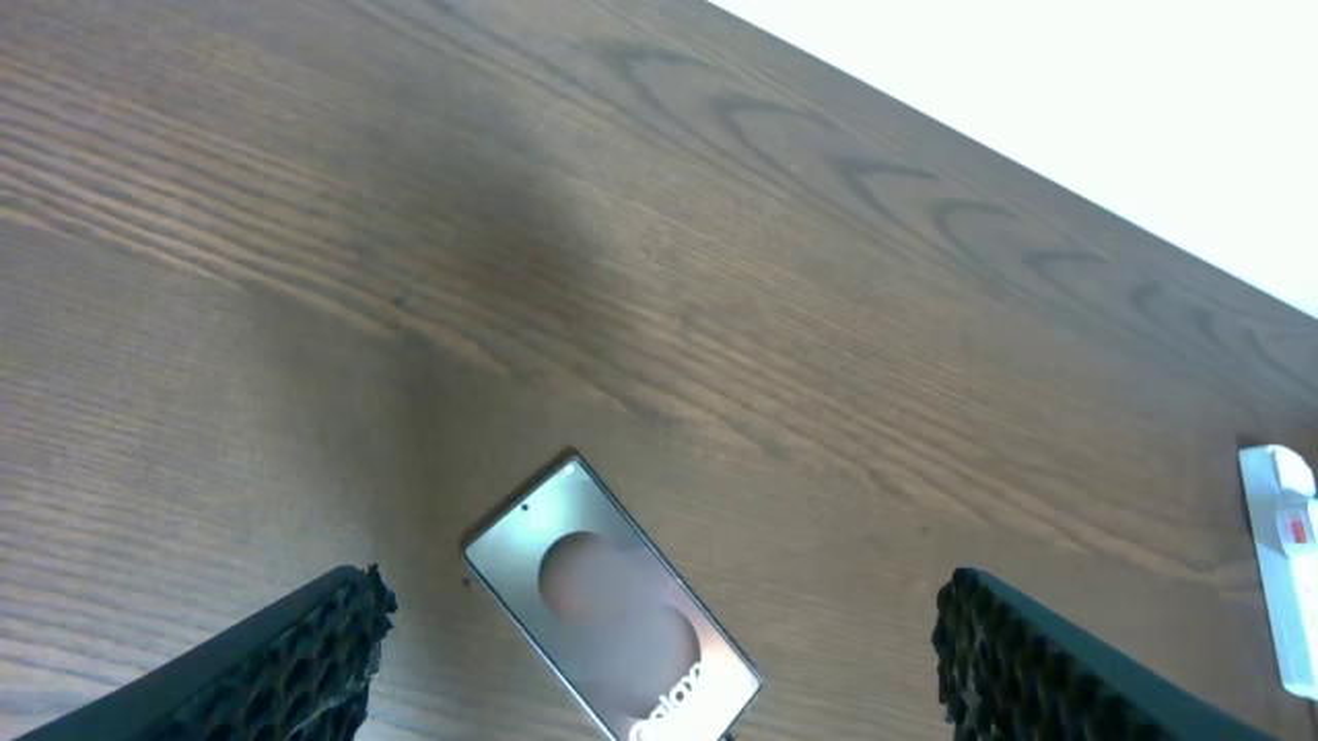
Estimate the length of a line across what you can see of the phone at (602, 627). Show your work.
True size ≈ 7.9 cm
Edge pixels: (553, 668), (674, 569)
Size in the image = √((674 − 553)² + (668 − 569)²) = 156 px
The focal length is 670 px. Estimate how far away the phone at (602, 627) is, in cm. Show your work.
Depth = focal length × true size / size in the image = 670 × 7.9 / 156 = 33.9 cm
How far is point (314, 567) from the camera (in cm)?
30.6
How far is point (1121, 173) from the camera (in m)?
0.618
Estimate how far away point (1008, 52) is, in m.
0.527
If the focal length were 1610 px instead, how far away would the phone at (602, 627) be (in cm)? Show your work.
Depth = focal length × true size / size in the image = 1610 × 7.9 / 156 = 81.5 cm
